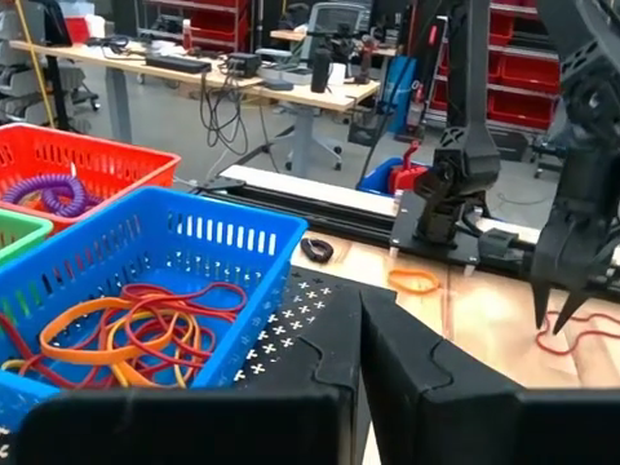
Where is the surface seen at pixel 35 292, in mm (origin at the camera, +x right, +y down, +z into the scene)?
(-130, 29, 200)

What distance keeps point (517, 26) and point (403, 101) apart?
1.277 m

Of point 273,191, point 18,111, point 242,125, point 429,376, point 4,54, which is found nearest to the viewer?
point 429,376

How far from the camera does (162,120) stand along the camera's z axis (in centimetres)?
353.3

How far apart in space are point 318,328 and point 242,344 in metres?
0.125

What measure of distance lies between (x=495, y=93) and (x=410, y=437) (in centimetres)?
428.4

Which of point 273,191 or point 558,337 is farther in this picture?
point 273,191

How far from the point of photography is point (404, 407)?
0.065 meters

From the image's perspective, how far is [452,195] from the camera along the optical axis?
550mm

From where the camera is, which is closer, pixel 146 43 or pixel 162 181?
pixel 162 181

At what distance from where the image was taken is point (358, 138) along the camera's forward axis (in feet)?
6.115

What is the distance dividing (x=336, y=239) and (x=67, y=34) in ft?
7.353

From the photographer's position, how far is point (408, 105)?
3.590 metres

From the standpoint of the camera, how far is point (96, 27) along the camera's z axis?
7.451 ft

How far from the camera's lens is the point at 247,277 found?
26.9 centimetres

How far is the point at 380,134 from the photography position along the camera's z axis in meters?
1.945

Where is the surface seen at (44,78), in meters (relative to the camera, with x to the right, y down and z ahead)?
(-1.510, -0.878, 2.406)

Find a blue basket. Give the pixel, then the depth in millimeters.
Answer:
(150, 278), 272 millimeters
